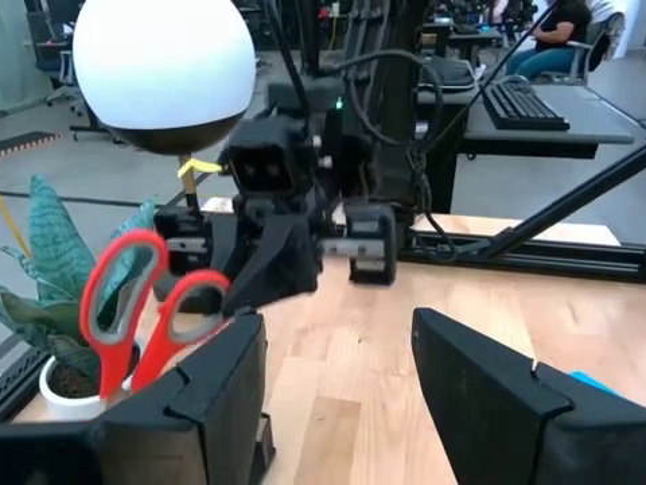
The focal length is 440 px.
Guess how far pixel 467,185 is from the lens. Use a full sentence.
From the lens, pixel 467,185 is about 2.99 metres away.
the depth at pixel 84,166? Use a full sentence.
Pixel 84,166 appears at a camera distance of 3.66 metres.
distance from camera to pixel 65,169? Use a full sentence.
Pixel 65,169 appears at a camera distance of 3.63 metres.
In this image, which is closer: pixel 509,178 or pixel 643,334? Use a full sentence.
Looking at pixel 509,178 and pixel 643,334, what sits nearer the lens is pixel 643,334.
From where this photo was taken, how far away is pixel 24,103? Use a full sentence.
Seen from the camera, pixel 24,103 lies at a depth of 5.03 metres.
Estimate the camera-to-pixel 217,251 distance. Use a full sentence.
The distance between the lens and pixel 217,251 is 0.29 metres.
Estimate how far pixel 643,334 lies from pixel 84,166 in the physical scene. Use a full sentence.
A straight line from pixel 84,166 to pixel 643,334 would be 4.04 metres long.
